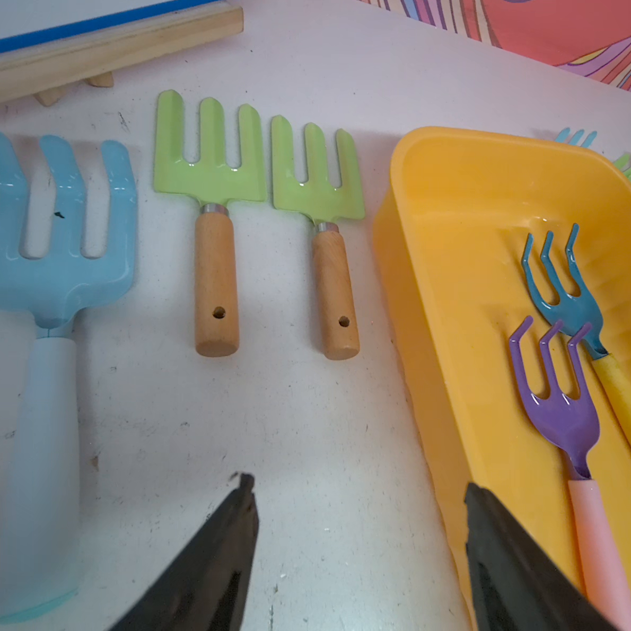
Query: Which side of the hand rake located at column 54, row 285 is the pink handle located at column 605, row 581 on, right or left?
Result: Right
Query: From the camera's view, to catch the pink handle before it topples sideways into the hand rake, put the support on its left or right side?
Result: Left
